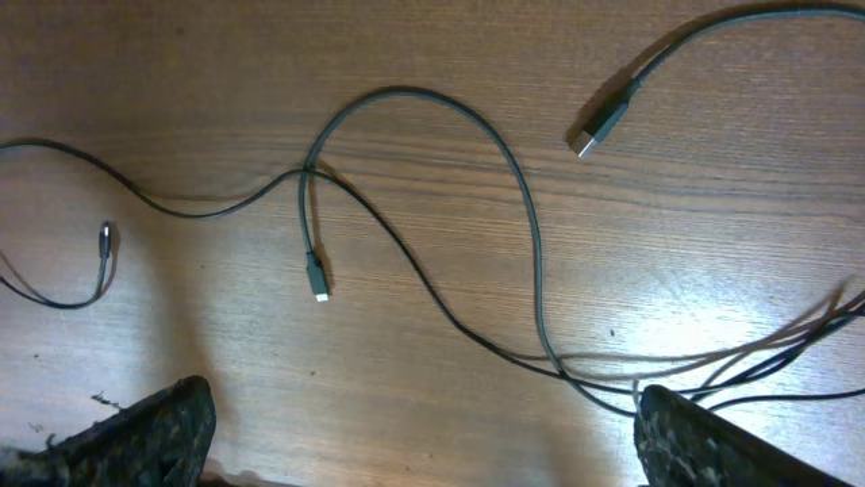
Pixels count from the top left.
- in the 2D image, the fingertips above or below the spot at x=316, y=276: below
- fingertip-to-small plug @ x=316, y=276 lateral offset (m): left 0.084
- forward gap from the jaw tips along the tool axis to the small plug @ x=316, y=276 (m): 0.213
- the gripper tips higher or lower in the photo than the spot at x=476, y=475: higher
